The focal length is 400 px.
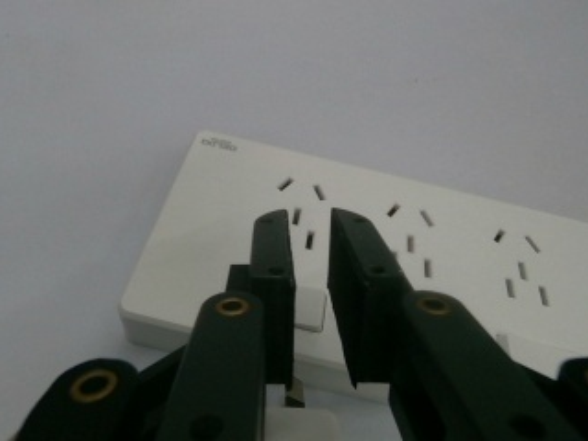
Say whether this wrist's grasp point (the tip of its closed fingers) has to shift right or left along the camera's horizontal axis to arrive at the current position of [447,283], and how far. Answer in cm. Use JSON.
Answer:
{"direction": "right", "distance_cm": 5.2}

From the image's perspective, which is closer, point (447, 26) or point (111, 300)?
point (111, 300)

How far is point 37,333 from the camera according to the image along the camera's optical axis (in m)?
0.131

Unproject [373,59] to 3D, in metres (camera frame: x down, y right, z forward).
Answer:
(-0.107, 0.053, 0.269)

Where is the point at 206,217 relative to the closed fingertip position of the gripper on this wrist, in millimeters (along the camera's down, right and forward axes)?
(-9, -34, 28)

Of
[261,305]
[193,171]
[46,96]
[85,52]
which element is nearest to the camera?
[261,305]

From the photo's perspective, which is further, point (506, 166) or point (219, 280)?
point (506, 166)

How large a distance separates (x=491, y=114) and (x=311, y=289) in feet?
0.630

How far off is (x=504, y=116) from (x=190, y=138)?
0.195 meters

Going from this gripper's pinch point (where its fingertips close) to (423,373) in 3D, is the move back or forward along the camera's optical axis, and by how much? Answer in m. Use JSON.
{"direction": "back", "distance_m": 0.050}

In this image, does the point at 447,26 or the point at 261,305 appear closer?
the point at 261,305

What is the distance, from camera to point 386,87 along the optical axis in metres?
0.253

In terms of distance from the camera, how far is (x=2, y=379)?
121mm

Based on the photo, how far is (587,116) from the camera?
274 mm

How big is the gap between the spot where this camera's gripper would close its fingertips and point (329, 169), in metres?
0.062

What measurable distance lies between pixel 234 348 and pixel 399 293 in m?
0.033

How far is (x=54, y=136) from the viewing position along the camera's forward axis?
182 millimetres

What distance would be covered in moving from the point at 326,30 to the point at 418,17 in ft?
0.280

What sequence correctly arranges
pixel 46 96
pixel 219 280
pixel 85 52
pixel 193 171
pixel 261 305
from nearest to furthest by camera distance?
pixel 261 305, pixel 219 280, pixel 193 171, pixel 46 96, pixel 85 52

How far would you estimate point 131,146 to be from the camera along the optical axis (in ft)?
0.616

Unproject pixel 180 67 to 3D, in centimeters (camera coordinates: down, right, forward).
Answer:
(-9.0, -6.6, 23.0)

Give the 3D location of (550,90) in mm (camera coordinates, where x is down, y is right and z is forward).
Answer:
(-89, 176, 285)

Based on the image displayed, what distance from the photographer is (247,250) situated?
0.450ft

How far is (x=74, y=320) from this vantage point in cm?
13.6

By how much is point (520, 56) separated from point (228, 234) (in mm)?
286

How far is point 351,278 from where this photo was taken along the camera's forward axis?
8.3cm

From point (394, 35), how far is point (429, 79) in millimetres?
52
